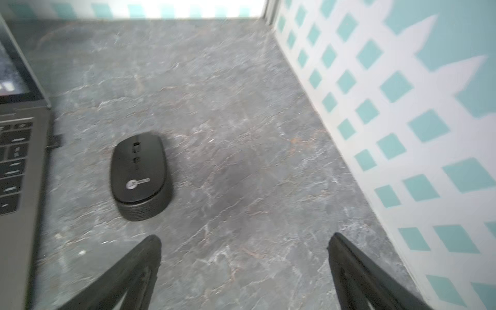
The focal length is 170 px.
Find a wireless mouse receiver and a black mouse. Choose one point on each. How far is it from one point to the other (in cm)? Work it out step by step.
Wireless mouse receiver: pixel (56, 140), depth ≈ 20.9 cm
Black mouse: pixel (140, 172), depth ≈ 19.2 cm
Difference in the image plane ≈ 11.7 cm
Depth difference = 20.9 - 19.2 = 1.7 cm
Distance = √(difference in the image plane² + depth difference²) = √(11.7² + 1.7²) = 11.8 cm
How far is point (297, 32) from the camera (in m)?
0.380
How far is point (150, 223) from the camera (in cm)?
19.8
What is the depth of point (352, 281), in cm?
7.6
